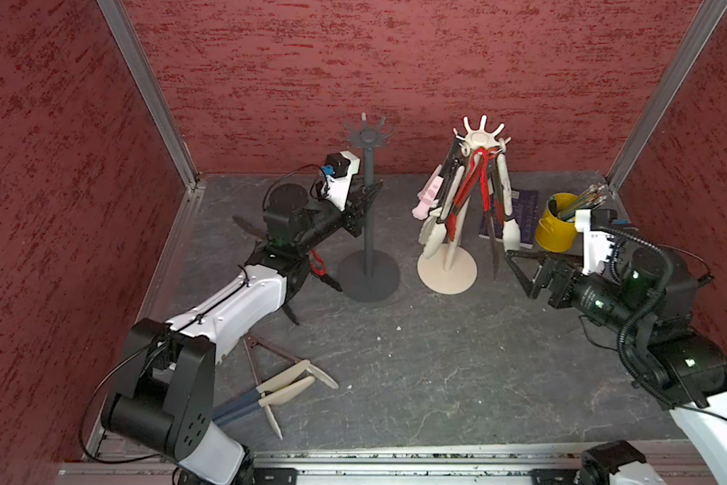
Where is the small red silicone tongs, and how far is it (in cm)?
(481, 154), 70.3 cm
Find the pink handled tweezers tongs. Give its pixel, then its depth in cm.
(428, 194), 79.6 cm
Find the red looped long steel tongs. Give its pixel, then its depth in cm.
(483, 154), 70.9 cm
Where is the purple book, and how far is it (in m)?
(527, 202), 1.167 m
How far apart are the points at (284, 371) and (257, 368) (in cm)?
7.9
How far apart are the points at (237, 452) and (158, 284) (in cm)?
56.5
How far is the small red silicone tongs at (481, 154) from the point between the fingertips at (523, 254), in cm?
17.0
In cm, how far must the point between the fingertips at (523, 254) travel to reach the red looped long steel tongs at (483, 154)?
16.9
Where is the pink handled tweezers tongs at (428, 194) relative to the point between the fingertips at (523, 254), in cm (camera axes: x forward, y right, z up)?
10.5, -13.8, 9.9
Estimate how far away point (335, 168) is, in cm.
67.8
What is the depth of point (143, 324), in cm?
47.6
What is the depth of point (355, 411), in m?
0.846
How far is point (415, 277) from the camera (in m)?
1.033
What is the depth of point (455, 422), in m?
0.833
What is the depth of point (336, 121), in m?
1.113
